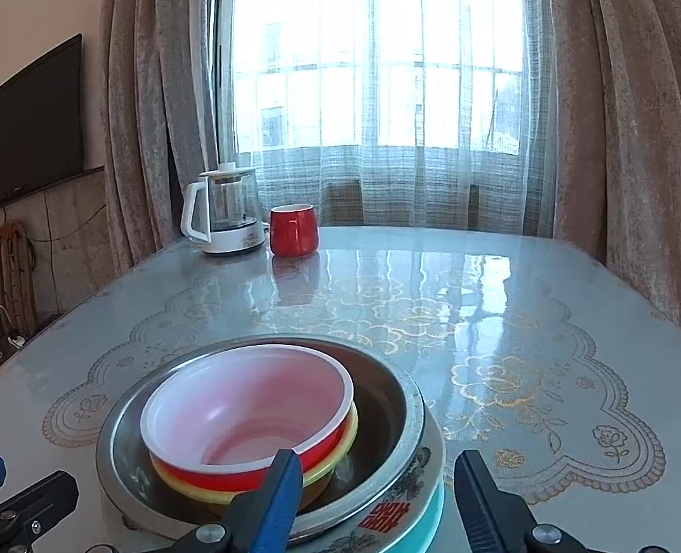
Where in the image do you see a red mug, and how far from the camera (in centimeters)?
[294,230], 69.1 centimeters

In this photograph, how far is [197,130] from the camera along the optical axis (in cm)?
110.5

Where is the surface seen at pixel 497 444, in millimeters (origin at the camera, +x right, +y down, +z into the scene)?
(116, 121, 252)

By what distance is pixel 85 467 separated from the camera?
0.238 metres

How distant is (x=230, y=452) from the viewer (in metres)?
0.224

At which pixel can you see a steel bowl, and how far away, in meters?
[393,413], 0.196 meters

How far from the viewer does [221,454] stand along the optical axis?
0.221m

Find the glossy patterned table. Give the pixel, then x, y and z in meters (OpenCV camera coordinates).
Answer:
[608, 406], at (0.243, 0.108, 0.278)

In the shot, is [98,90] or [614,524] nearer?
[614,524]

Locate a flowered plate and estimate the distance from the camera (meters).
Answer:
(386, 520), 0.144 meters

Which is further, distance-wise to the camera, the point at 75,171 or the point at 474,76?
the point at 75,171

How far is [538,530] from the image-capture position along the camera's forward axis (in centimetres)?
6.2

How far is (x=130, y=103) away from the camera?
3.575ft

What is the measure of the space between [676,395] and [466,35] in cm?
110.2

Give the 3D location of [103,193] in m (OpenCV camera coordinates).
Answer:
(-0.952, -0.381, 1.352)

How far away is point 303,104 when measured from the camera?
1.148 metres

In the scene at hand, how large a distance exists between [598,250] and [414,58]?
770 mm

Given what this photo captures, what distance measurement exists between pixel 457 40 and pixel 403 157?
1.379ft

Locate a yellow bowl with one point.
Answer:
[345, 444]

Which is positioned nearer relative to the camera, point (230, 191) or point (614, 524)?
point (614, 524)

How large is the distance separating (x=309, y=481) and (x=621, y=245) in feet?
3.344

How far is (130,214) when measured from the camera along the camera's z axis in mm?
1249
